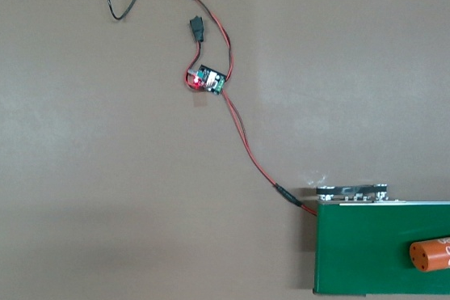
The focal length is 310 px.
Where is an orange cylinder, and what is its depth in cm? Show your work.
Pixel: (429, 254)
Edges: (429, 240), (433, 270)
Size in pixels = sqrt((433 - 429)**2 + (270 - 240)**2) = 30 px
Real size ~ 4.3 cm
Depth = focal length * real size / size in pixels = 310 * 4.3 / 30 = 44.4 cm
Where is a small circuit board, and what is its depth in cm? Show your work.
Pixel: (208, 78)
Edges: (188, 72), (223, 85)
Size in pixels = sqrt((223 - 188)**2 + (85 - 72)**2) = 37 px
Real size ~ 6.4 cm
Depth = focal length * real size / size in pixels = 310 * 6.4 / 37 = 53.6 cm
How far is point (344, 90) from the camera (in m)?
0.53
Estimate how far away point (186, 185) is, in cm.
56.7
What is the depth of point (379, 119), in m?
0.54
